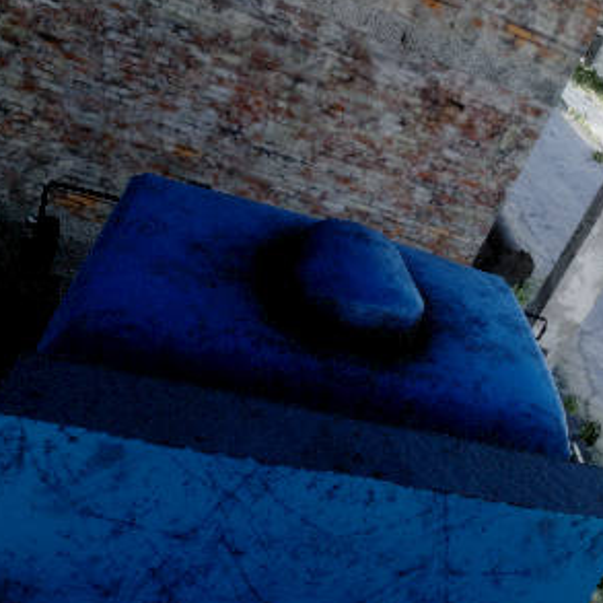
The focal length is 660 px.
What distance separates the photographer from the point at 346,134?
24.3 feet

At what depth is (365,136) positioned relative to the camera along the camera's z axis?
292 inches

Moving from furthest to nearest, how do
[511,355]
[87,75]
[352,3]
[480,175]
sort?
[480,175] > [87,75] > [352,3] > [511,355]

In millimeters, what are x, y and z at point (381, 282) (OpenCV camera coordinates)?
(450, -112, 3627)

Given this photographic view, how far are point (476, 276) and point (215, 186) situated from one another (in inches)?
160

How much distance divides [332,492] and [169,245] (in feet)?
5.37

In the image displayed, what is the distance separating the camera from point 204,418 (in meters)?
2.91

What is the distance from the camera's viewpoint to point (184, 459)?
2.80 m

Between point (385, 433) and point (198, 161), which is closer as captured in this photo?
point (385, 433)

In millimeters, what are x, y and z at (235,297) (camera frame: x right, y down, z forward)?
(-320, -43, 3607)

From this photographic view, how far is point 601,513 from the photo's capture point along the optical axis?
3120mm

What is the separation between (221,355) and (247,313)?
31 centimetres

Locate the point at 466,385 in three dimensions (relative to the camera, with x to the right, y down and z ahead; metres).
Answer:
(0.92, 0.46, 3.65)

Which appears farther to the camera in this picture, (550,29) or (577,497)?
(550,29)

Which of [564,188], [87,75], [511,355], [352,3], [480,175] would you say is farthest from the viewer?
[564,188]

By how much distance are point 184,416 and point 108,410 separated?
0.92 feet

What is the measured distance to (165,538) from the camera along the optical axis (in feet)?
9.75

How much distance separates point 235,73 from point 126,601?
5.37 meters

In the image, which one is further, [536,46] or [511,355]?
[536,46]

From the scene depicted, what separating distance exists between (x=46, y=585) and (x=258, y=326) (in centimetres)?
132

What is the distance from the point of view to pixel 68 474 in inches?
110

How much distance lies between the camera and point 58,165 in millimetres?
7772

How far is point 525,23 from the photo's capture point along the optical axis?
6.54 meters
